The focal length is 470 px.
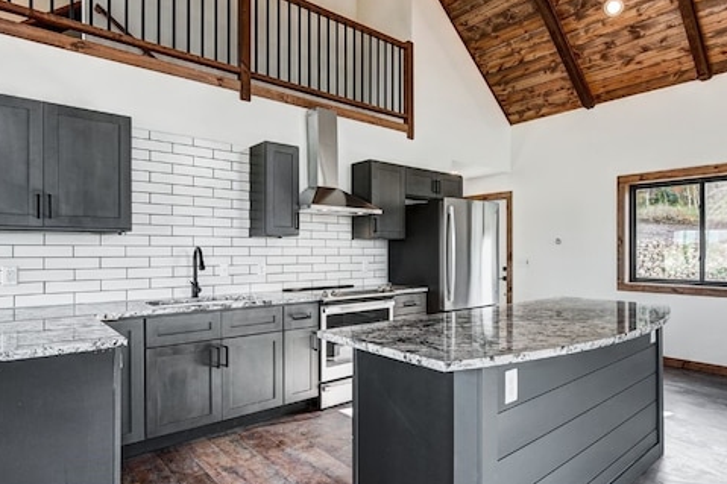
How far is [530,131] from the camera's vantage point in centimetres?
632

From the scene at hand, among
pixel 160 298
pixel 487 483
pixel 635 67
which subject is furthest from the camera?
pixel 635 67

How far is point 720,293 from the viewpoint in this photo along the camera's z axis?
4487 mm

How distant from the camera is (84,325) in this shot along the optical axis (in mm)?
2301

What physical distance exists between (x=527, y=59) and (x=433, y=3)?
1.32 m

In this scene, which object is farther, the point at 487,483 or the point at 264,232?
the point at 264,232

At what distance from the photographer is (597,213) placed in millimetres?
5520

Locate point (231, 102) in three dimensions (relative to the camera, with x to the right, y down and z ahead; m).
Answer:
(-1.08, -1.15, 4.11)

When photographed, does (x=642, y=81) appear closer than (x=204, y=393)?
No

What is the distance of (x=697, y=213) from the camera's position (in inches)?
188

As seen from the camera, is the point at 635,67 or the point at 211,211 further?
the point at 635,67

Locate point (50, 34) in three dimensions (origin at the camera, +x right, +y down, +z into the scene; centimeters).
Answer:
(-203, -135, 337)

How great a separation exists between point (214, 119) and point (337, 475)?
2897 mm

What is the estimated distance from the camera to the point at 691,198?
4.82 meters

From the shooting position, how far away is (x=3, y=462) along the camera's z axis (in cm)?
175

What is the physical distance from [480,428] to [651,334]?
1775 millimetres

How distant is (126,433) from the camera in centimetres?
291

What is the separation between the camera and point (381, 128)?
16.7 ft

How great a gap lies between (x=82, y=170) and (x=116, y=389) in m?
1.68

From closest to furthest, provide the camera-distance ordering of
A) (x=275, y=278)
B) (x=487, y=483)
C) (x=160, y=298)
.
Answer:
(x=487, y=483) < (x=160, y=298) < (x=275, y=278)

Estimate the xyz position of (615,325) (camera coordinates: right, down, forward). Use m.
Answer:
(1.19, 0.39, 2.11)

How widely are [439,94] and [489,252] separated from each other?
2.03 metres

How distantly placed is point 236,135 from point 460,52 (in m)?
3.36
